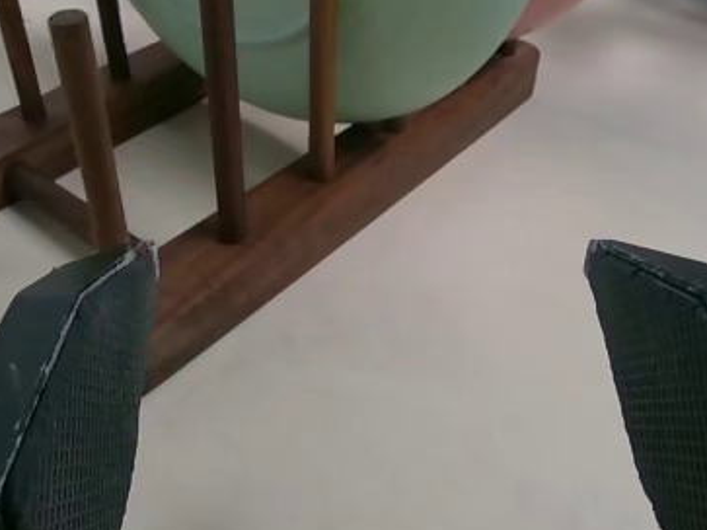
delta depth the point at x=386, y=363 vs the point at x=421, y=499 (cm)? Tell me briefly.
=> Close to 3.1 centimetres.
